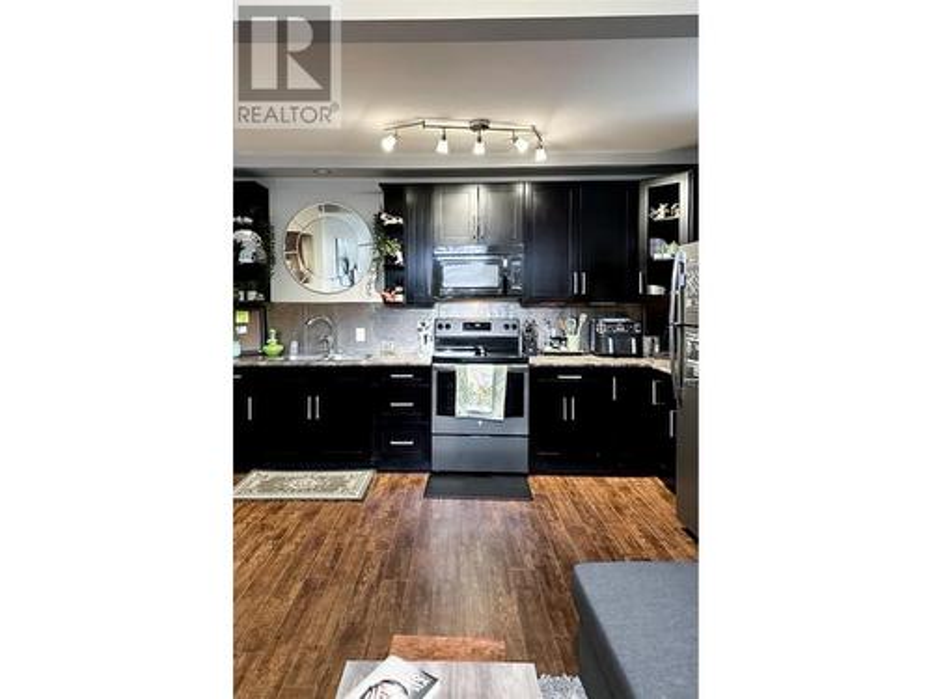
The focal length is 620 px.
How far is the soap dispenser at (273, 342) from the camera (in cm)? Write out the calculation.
Edge pixels: (273, 328), (273, 357)
Real size: about 25.2 cm
Apparent size = 357 - 328 = 29 px
Distance = focal length * real size / apparent size = 620 * 25.2 / 29 = 538.8 cm
